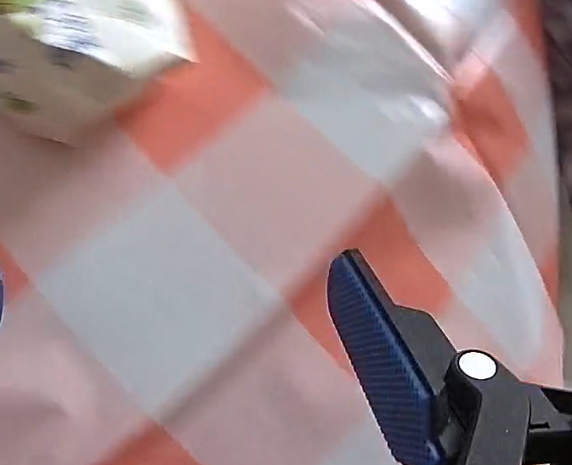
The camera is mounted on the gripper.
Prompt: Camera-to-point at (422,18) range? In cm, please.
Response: Estimated at 22.2 centimetres.

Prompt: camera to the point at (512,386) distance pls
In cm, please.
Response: Roughly 7.8 centimetres from the viewpoint.

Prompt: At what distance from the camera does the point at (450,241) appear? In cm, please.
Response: Depth: 20.8 centimetres.

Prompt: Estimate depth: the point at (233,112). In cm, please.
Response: Estimated at 18.4 centimetres.

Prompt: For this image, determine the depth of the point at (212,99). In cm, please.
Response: Looks like 18.2 centimetres.

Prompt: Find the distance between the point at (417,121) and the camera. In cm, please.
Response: Somewhere near 20.4 centimetres.

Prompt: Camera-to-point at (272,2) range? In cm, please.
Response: Maybe 19.7 centimetres.

